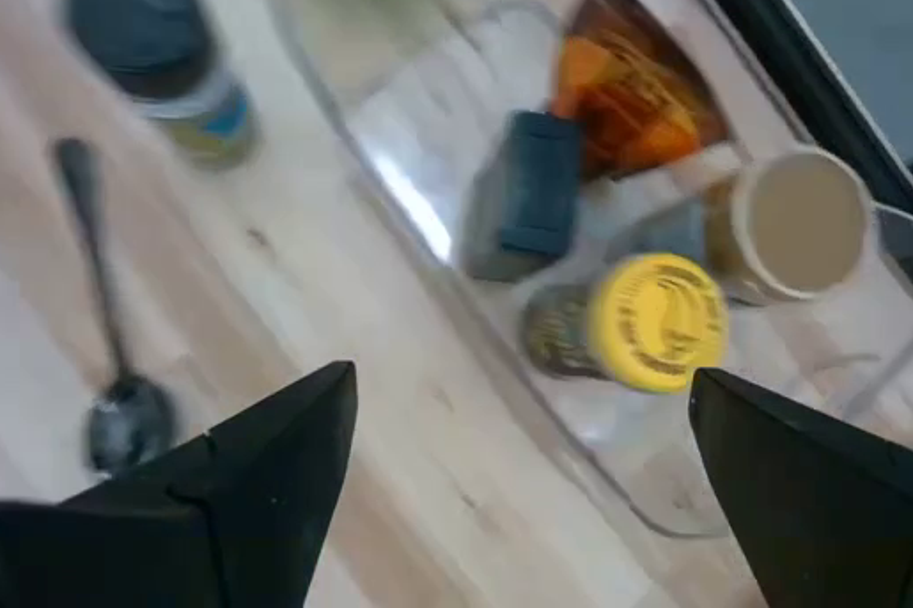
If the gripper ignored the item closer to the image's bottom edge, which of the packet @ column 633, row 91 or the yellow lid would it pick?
the packet
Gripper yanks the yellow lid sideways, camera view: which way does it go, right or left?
left
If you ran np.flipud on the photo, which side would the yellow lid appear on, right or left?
right
